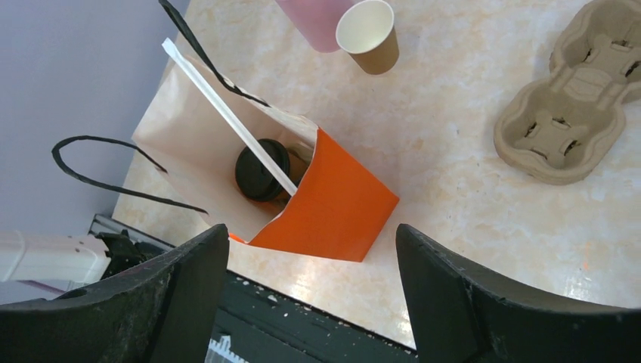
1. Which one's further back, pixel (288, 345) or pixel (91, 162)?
pixel (91, 162)
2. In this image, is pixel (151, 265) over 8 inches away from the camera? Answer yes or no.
No.
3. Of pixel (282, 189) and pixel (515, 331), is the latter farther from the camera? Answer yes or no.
No.
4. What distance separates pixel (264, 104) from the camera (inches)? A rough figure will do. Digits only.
12
